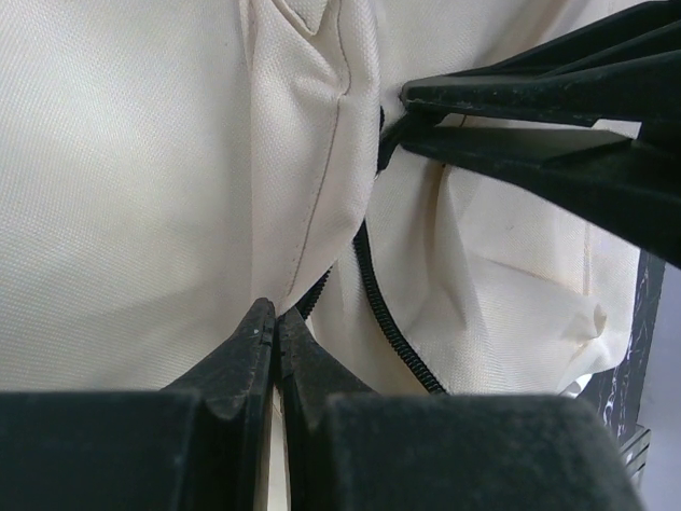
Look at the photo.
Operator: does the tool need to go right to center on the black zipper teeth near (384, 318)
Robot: yes
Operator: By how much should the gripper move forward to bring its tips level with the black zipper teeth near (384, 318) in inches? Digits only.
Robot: 0.2
